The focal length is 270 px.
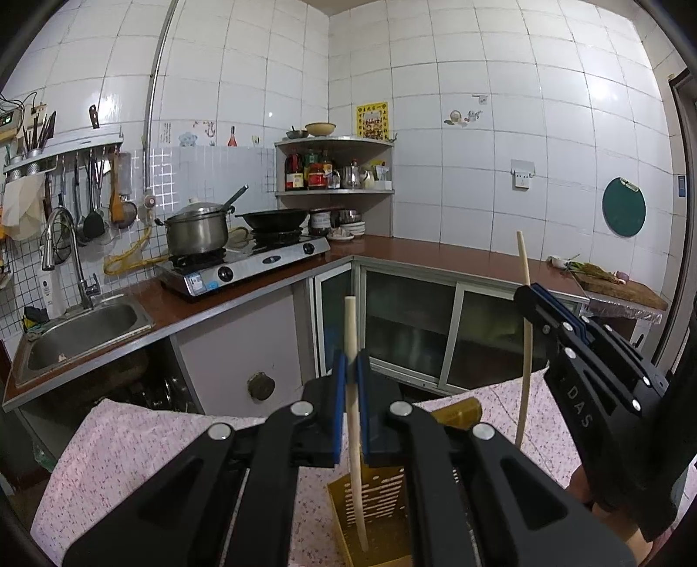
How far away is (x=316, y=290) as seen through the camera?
1131 millimetres

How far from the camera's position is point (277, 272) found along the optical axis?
1.018 meters

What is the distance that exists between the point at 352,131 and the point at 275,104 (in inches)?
23.21

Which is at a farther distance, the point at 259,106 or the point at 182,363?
the point at 259,106

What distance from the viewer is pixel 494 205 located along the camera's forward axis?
1346 millimetres

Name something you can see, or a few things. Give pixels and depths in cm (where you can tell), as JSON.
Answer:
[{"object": "floral cloth", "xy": [130, 441]}, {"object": "chopstick", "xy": [354, 415]}, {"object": "yellow holder", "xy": [383, 497], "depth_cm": 18.4}]

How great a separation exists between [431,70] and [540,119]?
0.744m

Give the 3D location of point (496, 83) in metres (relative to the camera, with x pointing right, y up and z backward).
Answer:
(0.873, 1.200, -1.060)

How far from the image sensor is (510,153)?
46.83 inches

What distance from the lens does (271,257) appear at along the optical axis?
0.978 m

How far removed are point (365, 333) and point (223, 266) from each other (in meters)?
0.873

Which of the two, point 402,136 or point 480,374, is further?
point 402,136

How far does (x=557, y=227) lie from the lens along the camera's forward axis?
3.795 feet

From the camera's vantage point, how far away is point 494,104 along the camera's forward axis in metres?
1.128

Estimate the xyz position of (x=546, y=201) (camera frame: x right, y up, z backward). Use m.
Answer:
(1.112, 0.478, -1.157)

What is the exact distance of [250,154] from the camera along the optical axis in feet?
4.322

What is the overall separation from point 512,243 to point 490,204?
259 mm

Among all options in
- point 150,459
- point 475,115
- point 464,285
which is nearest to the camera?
point 150,459
